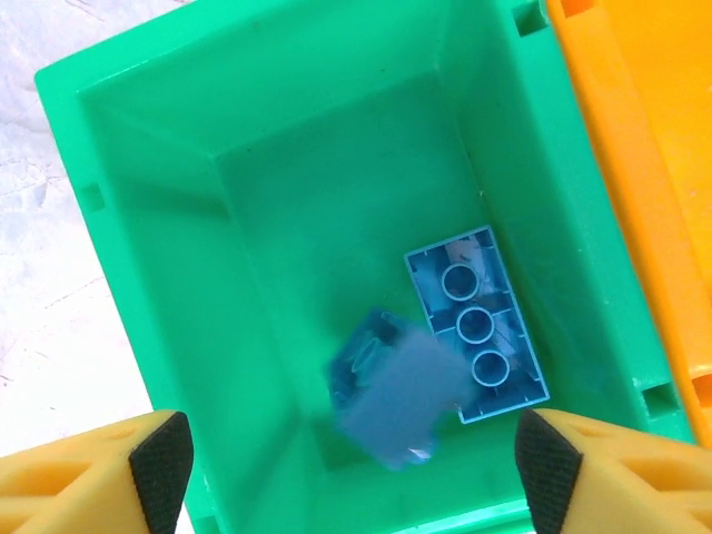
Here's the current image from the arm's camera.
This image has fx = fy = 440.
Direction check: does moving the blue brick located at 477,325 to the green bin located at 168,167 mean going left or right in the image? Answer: left
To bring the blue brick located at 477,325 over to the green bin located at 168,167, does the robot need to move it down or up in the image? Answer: up
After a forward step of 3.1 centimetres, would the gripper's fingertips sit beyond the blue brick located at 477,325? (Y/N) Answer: N
